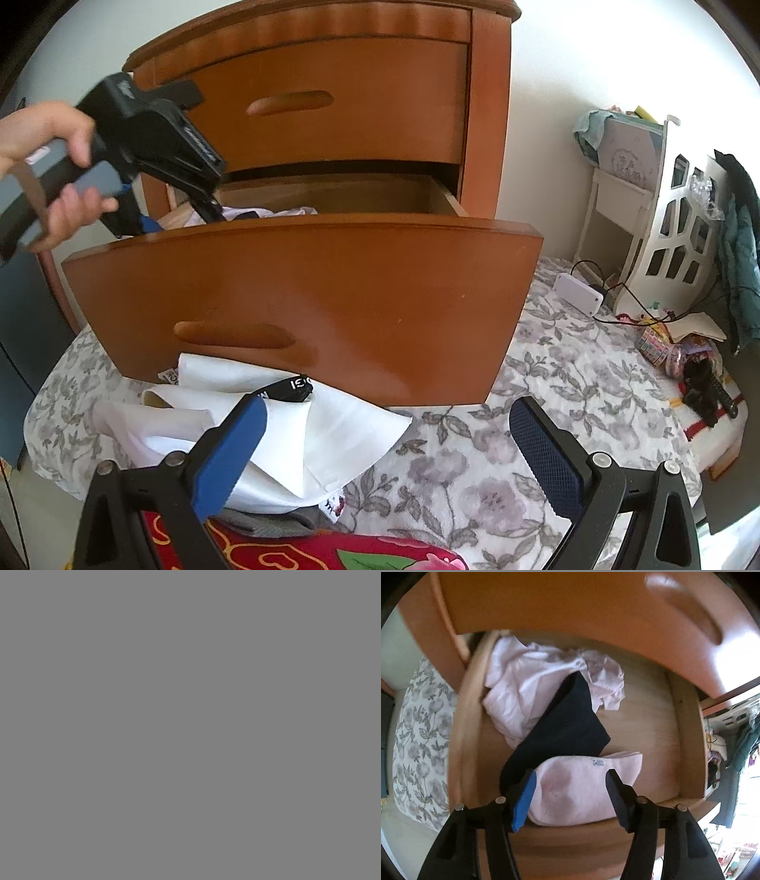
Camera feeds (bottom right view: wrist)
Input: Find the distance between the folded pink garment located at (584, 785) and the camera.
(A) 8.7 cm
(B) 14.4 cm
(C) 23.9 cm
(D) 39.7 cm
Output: (B)
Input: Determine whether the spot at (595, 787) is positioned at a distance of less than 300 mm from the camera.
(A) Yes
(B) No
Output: (A)
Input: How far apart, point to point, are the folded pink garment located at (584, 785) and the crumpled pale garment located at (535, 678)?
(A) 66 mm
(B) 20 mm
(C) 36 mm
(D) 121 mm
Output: (D)
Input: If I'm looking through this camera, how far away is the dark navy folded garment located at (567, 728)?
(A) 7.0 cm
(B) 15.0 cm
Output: (B)
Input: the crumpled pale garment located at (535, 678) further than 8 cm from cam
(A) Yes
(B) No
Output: (A)
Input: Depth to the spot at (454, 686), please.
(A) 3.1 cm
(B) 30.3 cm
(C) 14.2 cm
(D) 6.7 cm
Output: (C)
